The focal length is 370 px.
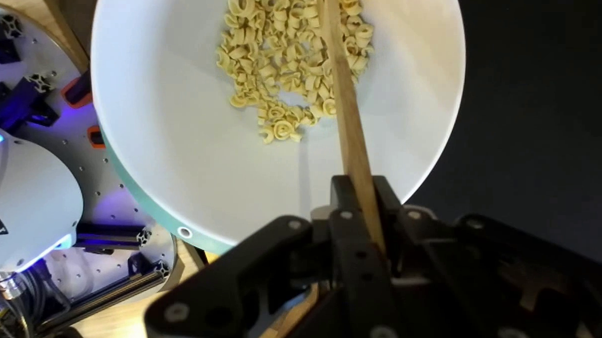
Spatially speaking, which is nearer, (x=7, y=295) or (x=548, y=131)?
(x=548, y=131)

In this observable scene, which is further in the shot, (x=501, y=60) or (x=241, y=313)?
(x=501, y=60)

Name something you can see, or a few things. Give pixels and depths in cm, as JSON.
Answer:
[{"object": "spoon", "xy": [349, 113], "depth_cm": 17.0}]

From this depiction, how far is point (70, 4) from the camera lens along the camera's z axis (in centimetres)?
42.5

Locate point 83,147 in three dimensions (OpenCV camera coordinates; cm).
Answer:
(-28.7, -2.8, 48.0)

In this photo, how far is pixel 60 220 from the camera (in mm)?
464

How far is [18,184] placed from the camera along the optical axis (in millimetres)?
420

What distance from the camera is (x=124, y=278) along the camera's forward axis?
1.840 feet

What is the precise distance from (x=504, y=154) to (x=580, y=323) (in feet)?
1.25

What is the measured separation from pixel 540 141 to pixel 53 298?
0.71 meters

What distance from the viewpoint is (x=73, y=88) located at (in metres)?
0.42

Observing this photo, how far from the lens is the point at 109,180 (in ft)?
1.63

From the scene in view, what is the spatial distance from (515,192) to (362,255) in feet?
1.41

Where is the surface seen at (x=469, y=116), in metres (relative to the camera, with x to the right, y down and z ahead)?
(0.191, -0.060, 0.418)

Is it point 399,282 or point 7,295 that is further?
point 7,295

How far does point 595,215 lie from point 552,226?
47mm

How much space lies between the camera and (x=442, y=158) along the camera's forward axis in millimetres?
444

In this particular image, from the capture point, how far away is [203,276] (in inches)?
3.76
